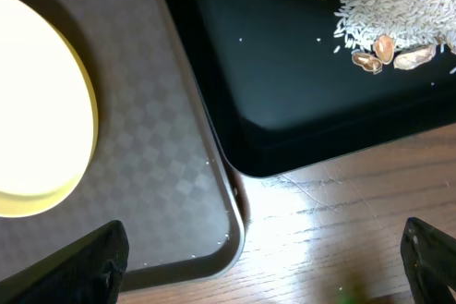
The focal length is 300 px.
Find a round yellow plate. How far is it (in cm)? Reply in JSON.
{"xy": [30, 96], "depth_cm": 24.9}
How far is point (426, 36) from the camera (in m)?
0.203
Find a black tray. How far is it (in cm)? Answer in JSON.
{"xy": [301, 109], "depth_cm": 22.7}
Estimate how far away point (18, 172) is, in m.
0.270
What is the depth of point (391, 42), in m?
0.205
